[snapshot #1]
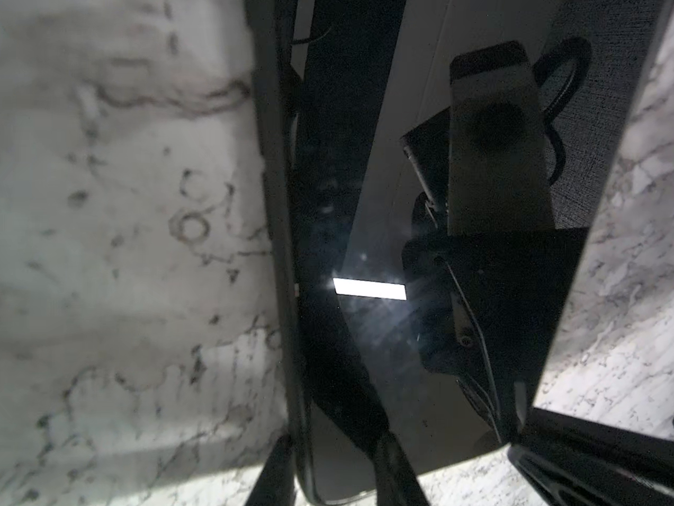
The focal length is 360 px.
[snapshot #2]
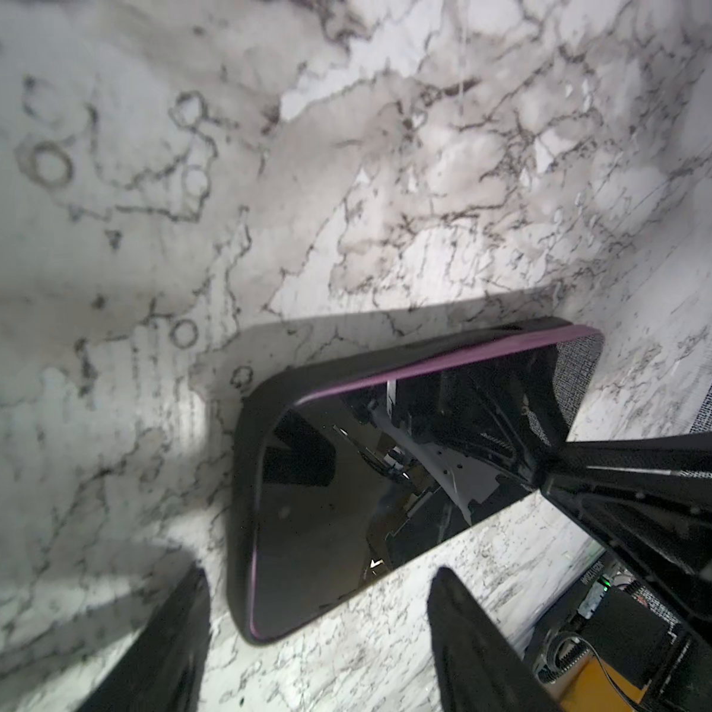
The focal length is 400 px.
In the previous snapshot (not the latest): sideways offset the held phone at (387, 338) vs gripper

1.5 cm to the right

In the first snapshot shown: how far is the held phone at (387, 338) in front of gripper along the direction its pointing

around 0.7 cm

